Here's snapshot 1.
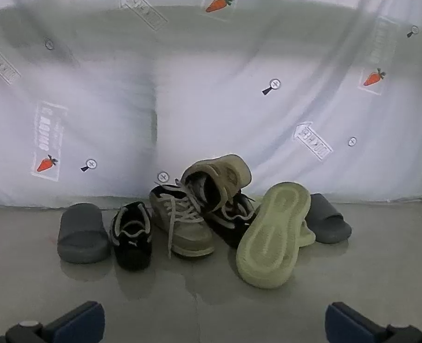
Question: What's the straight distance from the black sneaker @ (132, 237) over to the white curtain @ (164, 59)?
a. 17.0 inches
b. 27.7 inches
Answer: a

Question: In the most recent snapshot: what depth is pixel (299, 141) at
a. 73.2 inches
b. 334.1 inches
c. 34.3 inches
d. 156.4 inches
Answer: c

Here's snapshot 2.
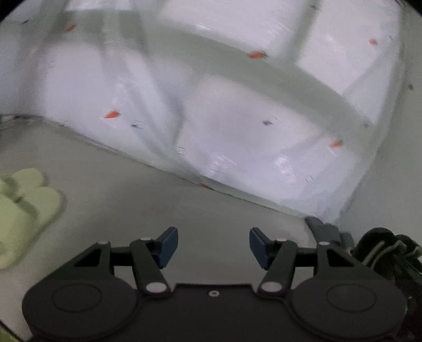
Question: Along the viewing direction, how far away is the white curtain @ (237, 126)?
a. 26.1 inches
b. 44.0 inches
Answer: a

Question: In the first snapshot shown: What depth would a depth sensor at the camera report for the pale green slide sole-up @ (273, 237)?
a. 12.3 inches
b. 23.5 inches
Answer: b

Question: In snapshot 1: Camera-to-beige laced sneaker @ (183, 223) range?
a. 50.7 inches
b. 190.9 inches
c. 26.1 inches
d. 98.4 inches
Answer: c

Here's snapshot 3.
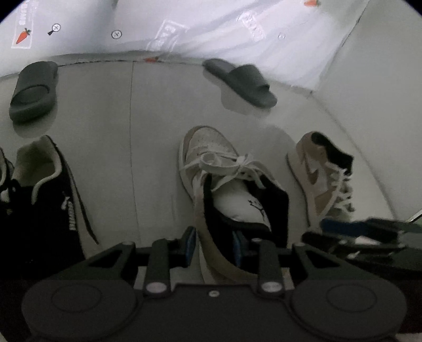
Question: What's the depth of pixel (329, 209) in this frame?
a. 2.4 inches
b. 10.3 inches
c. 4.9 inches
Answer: b

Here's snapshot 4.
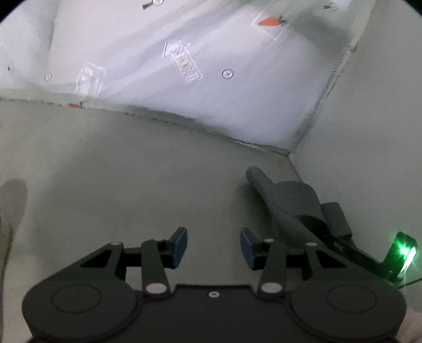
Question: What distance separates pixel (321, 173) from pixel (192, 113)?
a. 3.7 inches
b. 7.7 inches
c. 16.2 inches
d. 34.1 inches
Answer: c

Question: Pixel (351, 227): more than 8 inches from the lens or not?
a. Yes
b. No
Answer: a

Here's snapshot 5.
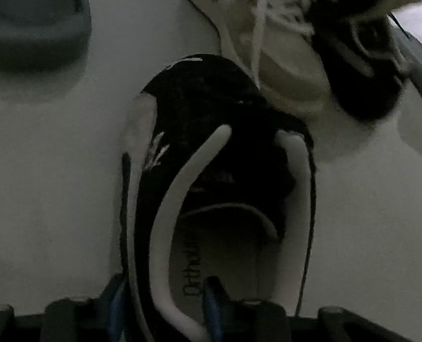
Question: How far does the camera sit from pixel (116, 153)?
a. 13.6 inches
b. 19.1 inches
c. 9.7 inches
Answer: c

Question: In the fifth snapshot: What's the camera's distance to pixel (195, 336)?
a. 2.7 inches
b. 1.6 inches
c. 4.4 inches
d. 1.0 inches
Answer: c

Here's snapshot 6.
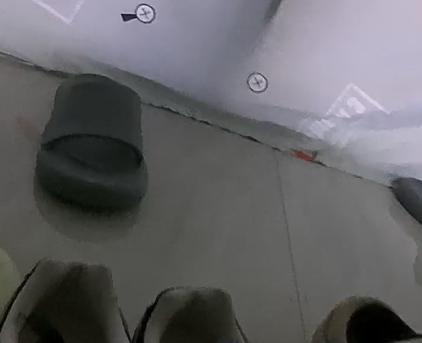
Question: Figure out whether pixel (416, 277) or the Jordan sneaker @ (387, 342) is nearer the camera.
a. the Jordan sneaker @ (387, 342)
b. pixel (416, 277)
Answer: a

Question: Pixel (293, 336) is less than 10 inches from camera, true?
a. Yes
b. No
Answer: b

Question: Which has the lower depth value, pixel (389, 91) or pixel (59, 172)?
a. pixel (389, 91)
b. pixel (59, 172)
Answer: b

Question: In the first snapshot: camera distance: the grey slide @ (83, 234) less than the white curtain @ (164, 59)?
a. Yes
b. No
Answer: a

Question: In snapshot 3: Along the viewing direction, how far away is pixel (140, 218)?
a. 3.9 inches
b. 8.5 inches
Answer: b

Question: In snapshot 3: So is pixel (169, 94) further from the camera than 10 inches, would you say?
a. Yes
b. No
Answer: a

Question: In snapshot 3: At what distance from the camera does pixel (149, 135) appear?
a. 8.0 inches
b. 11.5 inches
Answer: b

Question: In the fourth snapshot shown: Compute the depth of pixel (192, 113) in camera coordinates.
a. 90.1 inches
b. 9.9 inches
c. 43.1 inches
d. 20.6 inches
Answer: d

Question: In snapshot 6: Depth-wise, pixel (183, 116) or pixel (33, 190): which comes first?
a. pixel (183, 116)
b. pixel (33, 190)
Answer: b

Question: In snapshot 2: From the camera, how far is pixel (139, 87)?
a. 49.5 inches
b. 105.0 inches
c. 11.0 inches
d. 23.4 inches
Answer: d

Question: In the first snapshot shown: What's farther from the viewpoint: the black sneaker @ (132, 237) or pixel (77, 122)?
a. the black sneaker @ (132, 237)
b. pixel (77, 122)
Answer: b

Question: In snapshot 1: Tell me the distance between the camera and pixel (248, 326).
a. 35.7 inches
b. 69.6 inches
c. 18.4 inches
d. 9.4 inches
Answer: c

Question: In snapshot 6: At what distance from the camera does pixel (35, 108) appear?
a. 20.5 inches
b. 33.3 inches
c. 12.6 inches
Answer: a

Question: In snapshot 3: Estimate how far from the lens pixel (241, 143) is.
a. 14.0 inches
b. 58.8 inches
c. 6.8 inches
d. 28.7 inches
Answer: a

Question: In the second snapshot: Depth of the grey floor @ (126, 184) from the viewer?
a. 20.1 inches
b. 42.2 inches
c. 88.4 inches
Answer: a

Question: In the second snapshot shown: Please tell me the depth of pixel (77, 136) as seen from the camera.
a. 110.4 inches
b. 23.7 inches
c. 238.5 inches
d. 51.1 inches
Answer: b

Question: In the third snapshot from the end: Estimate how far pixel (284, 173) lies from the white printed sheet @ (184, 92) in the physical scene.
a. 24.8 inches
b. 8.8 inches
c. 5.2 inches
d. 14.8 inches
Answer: d

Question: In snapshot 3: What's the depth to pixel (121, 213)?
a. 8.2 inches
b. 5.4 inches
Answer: a

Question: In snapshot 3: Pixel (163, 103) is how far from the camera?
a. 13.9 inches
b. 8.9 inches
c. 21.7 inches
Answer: a

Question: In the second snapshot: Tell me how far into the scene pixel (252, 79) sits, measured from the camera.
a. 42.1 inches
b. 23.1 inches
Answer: b

